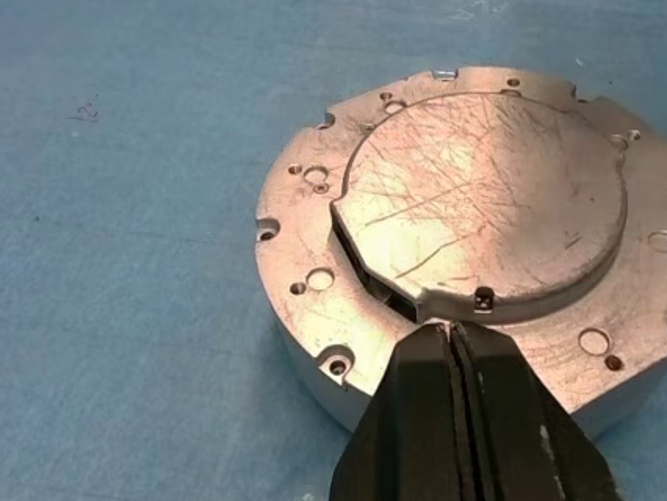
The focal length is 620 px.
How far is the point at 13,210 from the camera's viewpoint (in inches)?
7.40

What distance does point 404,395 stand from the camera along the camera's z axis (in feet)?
0.241

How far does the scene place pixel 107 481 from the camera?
0.132 m

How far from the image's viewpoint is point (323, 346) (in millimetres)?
114

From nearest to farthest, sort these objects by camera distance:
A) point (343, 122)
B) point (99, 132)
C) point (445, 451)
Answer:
point (445, 451) < point (343, 122) < point (99, 132)

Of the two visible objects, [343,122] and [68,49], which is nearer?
[343,122]

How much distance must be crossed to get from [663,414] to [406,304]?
68 millimetres

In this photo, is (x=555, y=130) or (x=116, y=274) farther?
(x=116, y=274)

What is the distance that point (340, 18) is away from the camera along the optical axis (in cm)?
26.4

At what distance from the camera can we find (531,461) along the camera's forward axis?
0.063 m

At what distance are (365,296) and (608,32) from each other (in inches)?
7.53

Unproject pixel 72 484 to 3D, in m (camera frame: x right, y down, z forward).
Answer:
(-0.054, 0.049, 0.132)

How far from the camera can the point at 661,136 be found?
140mm

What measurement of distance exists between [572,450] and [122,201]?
0.156m

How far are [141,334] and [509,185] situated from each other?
0.315 feet

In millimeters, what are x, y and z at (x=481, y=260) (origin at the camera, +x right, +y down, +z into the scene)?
(28, 2, 113)

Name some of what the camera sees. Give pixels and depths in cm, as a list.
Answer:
- motor housing (359,334): 11.5 cm

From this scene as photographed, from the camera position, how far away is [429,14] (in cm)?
26.3
